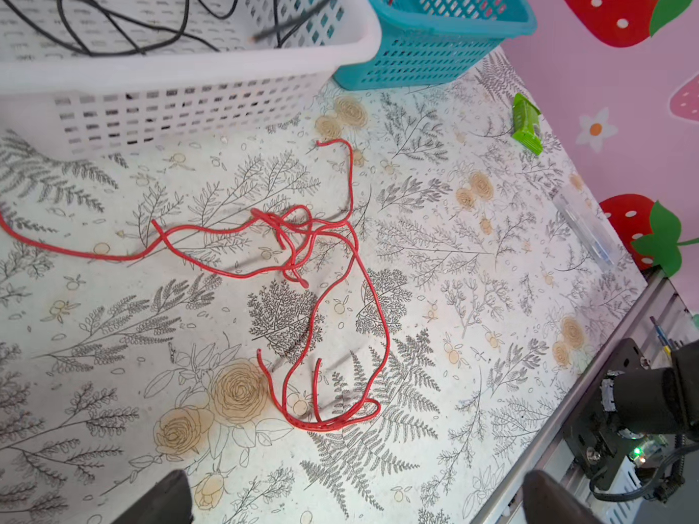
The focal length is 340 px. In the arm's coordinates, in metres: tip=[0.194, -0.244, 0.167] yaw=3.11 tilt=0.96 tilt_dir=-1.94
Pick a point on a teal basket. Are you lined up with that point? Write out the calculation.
Teal basket: pixel (419, 53)
Going straight down, the gripper lands at: (259, 464)
Gap right in the picture ≈ 0.103 m
Gap up in the picture ≈ 0.346 m
Picture right, in the arm's axes = (cos(yaw), sin(yaw)) = (cos(3.11), sin(3.11)) = (-1.000, 0.032)
Picture up, in the arm's axes = (-sin(yaw), cos(yaw)) = (-0.032, -1.000)
Move = gap right × picture right + gap up × picture up = 0.103 × (-1.000, 0.032) + 0.346 × (-0.032, -1.000) = (-0.114, -0.343) m
Goal = tip + move = (0.194, -0.244) + (-0.114, -0.343) = (0.080, -0.587) m
Distance to move = √((-0.114)² + (-0.343)²) = 0.361 m
Lined up (within 0.02 m)? 0.361 ≥ 0.02, so no
